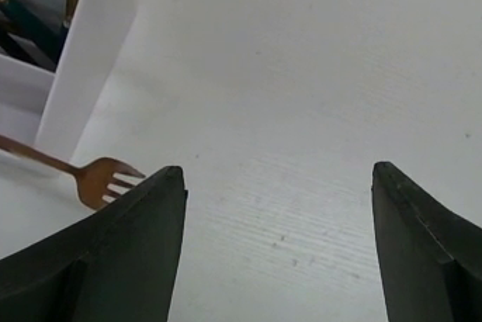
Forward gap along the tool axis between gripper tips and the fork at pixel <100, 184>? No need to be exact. 0.07 metres
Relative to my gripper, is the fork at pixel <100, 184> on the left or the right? Left
